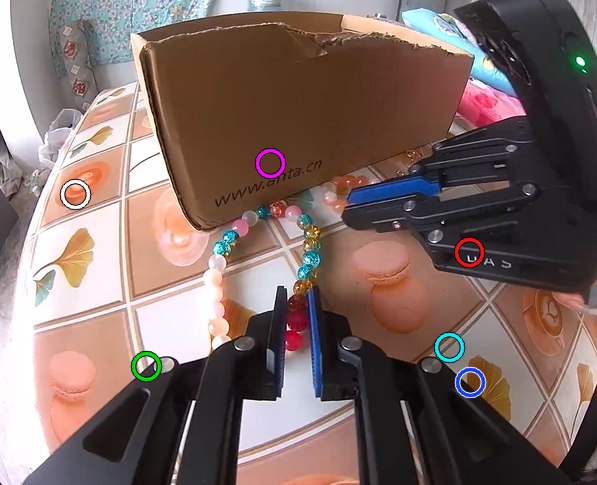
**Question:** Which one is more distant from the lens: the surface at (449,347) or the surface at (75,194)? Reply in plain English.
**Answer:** It would be the surface at (75,194).

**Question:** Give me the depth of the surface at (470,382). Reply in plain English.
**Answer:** Maybe 11.2 cm.

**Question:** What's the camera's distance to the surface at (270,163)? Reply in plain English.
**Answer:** 15.2 cm or so.

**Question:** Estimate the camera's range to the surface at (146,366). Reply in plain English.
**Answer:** 11.0 cm from the camera.

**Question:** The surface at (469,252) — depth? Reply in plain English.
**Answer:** It's 9.2 cm away.

